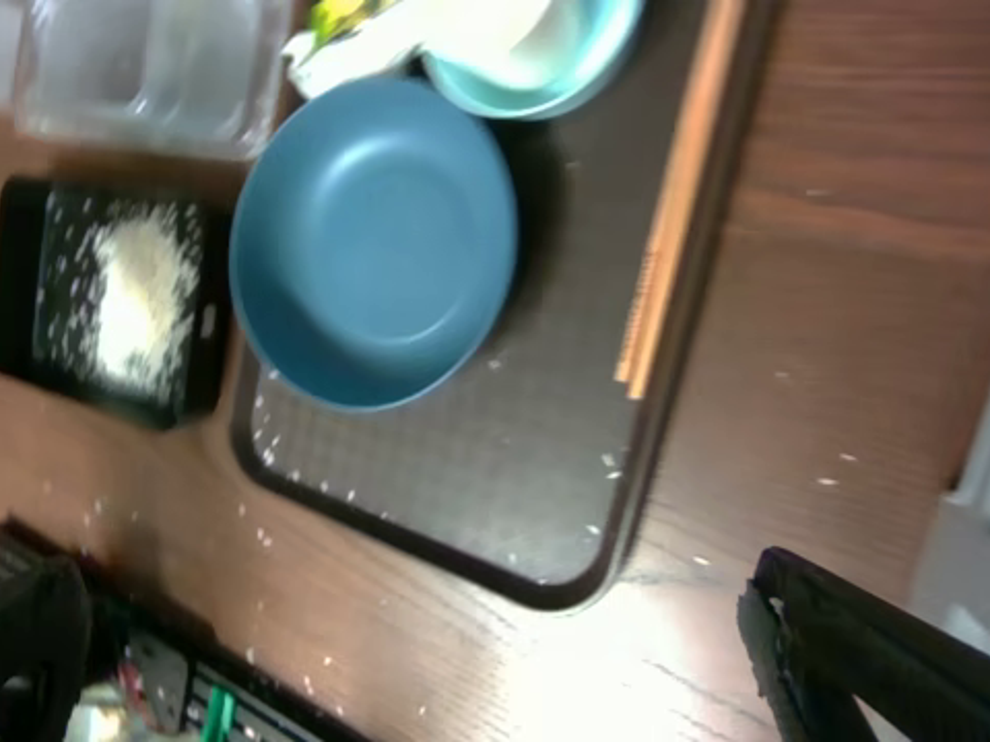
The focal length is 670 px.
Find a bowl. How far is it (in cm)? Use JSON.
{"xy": [372, 264], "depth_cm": 45.6}
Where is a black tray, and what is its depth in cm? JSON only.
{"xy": [496, 475], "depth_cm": 41.6}
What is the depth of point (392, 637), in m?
0.459
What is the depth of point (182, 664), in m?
0.527
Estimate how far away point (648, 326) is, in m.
0.367
